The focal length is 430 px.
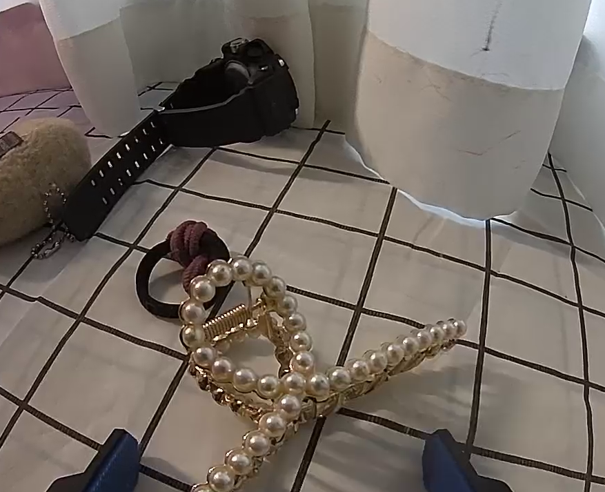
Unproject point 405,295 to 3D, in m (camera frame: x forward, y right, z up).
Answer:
(0.152, 0.038, -0.017)

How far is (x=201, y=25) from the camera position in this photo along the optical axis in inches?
10.29

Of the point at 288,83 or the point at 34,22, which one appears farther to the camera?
the point at 34,22

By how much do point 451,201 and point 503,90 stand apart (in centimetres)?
5.8

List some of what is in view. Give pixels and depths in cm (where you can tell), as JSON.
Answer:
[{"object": "dark hair tie", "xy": [175, 272]}, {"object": "curtain", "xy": [472, 38], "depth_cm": 13.0}, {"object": "black watch", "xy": [223, 100]}, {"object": "fuzzy beige pouch", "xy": [16, 179], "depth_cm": 14.8}, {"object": "pearl hair clip", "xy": [279, 376]}]

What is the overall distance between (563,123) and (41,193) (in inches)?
11.19

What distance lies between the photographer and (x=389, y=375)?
0.123 meters

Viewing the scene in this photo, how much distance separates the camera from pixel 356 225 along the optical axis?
17.8cm

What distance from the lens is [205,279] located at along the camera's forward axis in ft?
0.325

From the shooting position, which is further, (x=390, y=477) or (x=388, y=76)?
(x=388, y=76)

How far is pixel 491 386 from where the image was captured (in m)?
0.127

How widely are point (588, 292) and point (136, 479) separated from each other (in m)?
0.193

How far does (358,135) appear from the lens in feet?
0.670

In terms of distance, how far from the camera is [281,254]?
0.538 ft

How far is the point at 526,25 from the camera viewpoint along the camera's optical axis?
122mm

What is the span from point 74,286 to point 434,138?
0.154 m

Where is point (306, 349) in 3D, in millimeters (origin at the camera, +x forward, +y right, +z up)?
(100, 1, -25)
